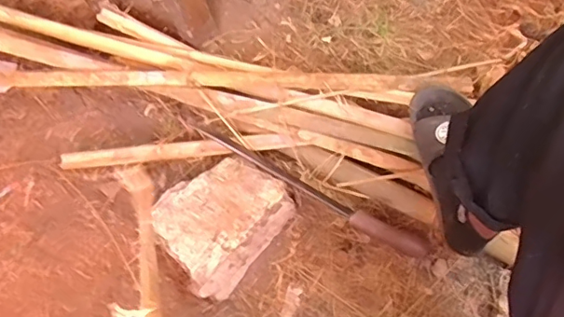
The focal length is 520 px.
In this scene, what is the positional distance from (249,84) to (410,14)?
0.353 metres

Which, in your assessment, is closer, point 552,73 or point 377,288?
point 552,73

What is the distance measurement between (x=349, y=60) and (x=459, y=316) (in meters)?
0.480

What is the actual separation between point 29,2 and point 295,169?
0.705 m

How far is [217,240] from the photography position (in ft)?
2.620

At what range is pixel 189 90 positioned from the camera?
0.903m

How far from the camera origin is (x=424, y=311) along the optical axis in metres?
0.790

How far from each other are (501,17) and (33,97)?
2.971 feet

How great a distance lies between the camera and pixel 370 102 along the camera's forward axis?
0.884m

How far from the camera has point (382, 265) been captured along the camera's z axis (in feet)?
2.720

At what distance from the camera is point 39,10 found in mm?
1180

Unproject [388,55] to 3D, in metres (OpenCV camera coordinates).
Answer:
(0.196, -0.188, 0.938)

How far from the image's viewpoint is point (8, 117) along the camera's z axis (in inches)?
42.61

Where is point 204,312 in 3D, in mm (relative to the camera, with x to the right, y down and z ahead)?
(-116, 243, 849)

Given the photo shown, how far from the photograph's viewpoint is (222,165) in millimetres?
858

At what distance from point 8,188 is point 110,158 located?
225mm

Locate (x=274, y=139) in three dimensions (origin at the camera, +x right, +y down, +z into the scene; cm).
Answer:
(-0.8, -3.1, 87.8)

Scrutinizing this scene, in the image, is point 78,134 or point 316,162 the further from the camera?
point 78,134

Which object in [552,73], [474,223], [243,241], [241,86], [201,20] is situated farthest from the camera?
[201,20]

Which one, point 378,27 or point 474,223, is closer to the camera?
point 474,223

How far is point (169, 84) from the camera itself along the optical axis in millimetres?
903

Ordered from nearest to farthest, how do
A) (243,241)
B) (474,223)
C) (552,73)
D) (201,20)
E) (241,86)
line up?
(552,73) → (474,223) → (243,241) → (241,86) → (201,20)

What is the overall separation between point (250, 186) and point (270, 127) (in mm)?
107
